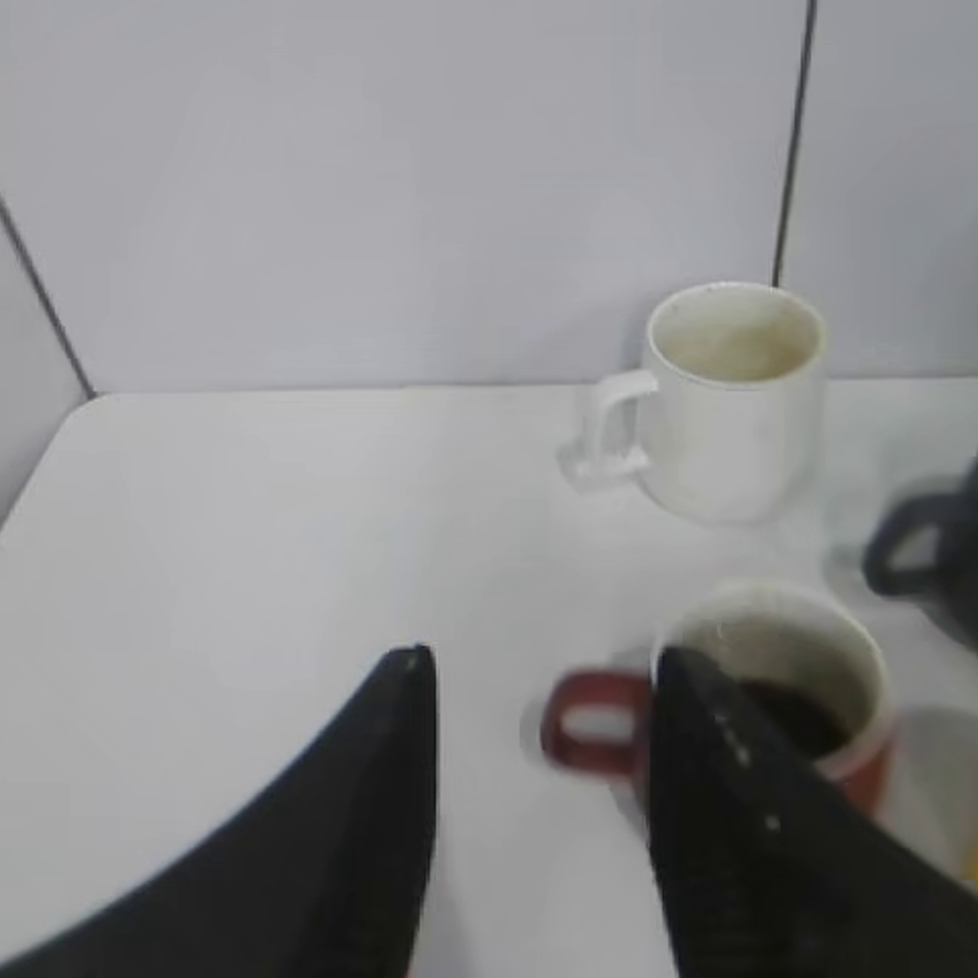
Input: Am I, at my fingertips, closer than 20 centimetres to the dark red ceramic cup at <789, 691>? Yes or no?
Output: no
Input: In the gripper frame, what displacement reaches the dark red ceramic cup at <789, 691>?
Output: 9.4 centimetres to the right, 13.5 centimetres down, 21.2 centimetres forward
